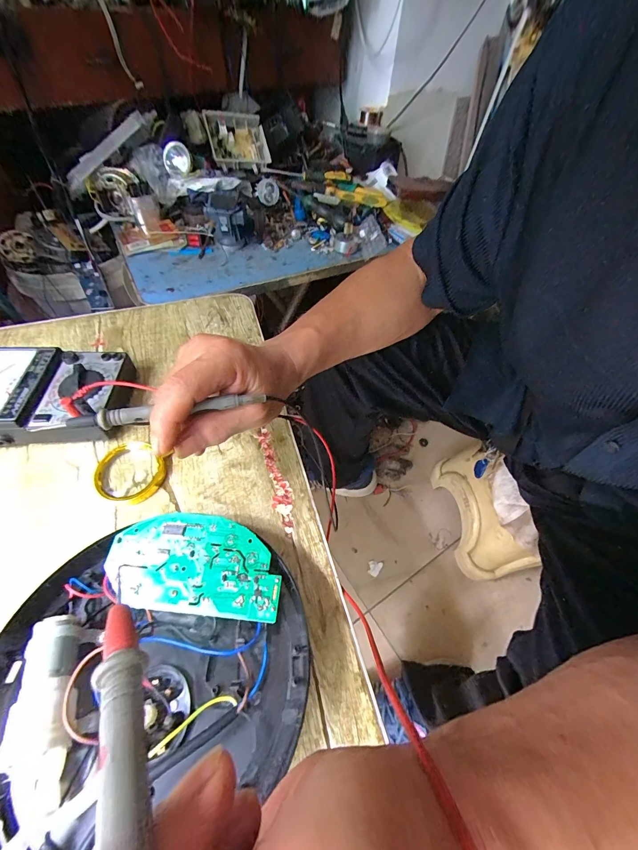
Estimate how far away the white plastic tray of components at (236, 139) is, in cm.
71.1
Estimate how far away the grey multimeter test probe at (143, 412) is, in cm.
22.8
